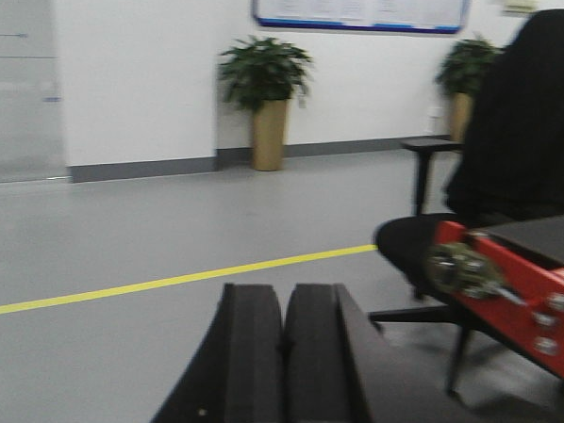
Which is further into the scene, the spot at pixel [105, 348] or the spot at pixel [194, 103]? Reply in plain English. The spot at pixel [194, 103], by depth.
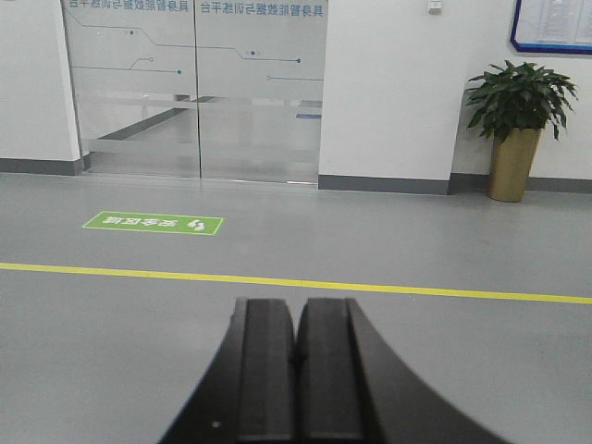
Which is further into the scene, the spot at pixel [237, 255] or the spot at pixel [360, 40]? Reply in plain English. The spot at pixel [360, 40], by depth.
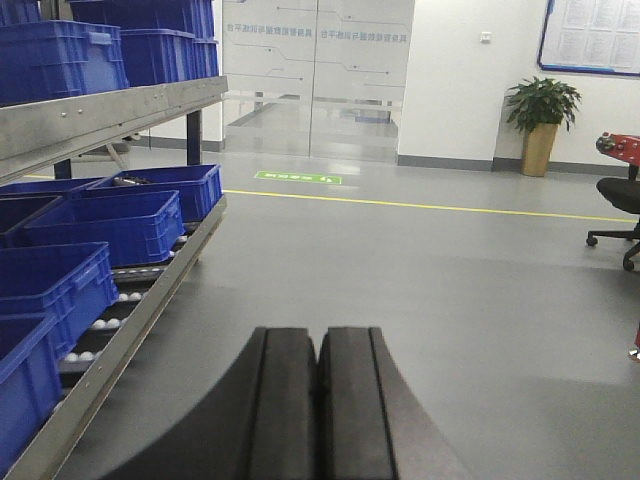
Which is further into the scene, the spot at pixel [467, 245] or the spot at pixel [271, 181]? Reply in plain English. The spot at pixel [271, 181], by depth.
